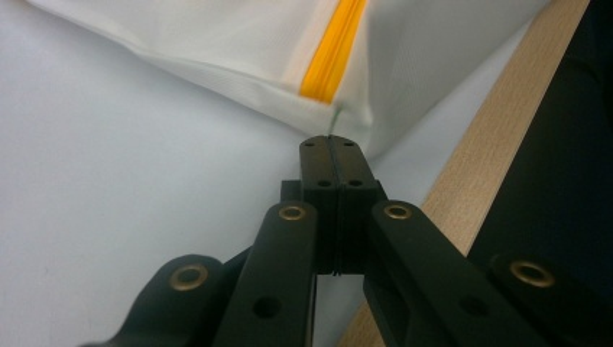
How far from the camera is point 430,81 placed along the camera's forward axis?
126mm

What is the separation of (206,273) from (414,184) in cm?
7.3

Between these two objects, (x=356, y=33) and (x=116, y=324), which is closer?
(x=116, y=324)

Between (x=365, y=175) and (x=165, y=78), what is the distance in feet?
0.349

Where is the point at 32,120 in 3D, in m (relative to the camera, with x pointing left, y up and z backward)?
(0.122, 0.024, -0.138)

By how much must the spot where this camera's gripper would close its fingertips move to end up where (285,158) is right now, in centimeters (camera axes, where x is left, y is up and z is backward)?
(1.3, 0.1, -1.2)

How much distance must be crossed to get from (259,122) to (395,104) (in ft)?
0.172

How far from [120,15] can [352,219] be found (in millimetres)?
151

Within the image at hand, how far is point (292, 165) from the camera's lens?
116mm

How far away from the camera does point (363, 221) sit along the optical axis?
80 mm

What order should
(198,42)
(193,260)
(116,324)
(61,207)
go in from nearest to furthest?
1. (193,260)
2. (116,324)
3. (61,207)
4. (198,42)

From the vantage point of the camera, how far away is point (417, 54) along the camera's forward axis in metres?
0.134

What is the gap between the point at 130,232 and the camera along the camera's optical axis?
109 mm

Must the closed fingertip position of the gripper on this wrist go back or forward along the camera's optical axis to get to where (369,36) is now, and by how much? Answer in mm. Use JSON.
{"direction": "forward", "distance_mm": 25}

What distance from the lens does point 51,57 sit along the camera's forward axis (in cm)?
15.8

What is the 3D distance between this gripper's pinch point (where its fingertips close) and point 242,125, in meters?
0.037

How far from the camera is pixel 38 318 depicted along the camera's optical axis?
9.7cm

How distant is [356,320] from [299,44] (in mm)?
111

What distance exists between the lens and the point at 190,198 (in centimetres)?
11.4

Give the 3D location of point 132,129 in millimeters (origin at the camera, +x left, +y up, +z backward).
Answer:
(74, 19, -132)

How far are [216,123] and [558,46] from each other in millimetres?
146

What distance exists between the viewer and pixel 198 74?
0.416 feet

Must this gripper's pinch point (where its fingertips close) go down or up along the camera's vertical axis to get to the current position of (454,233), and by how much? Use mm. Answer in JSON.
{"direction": "down", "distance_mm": 22}

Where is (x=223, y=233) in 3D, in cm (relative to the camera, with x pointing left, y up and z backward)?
(2.8, -2.0, -10.7)

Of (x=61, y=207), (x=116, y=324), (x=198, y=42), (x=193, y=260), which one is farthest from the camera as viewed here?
(x=198, y=42)

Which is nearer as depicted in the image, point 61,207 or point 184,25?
point 61,207

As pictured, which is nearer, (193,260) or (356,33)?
(193,260)
